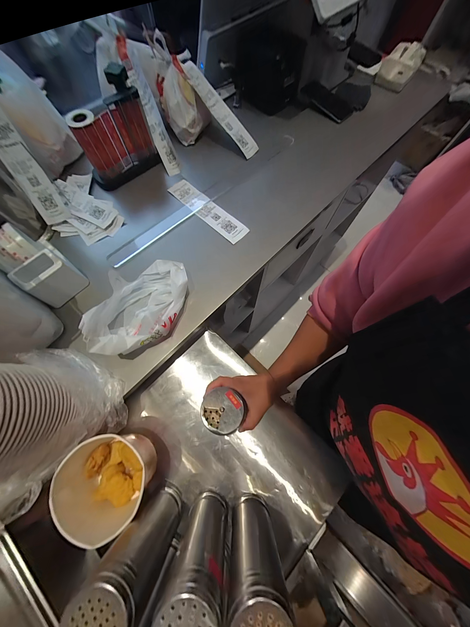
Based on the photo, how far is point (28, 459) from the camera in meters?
0.27

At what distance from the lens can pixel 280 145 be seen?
595 millimetres

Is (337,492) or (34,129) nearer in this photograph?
(337,492)

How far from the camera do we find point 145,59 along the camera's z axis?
1.673 feet

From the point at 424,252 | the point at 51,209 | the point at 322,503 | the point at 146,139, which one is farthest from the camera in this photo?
the point at 146,139

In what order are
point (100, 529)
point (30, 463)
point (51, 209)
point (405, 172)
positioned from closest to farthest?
1. point (30, 463)
2. point (100, 529)
3. point (51, 209)
4. point (405, 172)

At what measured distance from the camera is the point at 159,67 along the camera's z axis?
0.54 metres

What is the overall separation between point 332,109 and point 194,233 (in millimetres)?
591

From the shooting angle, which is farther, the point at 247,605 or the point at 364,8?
the point at 364,8

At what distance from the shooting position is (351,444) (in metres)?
0.28

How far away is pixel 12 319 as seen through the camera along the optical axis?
32.1cm

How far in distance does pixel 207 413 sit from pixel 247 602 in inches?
7.10

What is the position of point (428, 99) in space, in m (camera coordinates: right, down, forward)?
(0.666, -0.736, 0.741)

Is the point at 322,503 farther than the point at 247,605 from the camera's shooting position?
Yes

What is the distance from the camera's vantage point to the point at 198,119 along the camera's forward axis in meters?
0.57

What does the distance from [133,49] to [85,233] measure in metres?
0.45

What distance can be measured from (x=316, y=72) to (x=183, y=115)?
0.43 m

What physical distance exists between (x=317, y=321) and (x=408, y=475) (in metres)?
0.22

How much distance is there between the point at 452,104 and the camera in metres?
1.30

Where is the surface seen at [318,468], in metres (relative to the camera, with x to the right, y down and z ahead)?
(0.154, 0.286, 0.399)

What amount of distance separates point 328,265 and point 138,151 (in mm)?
1275

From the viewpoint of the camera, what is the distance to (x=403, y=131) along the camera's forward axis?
0.80 metres

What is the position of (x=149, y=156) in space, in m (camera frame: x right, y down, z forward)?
(-0.221, -0.406, 0.558)
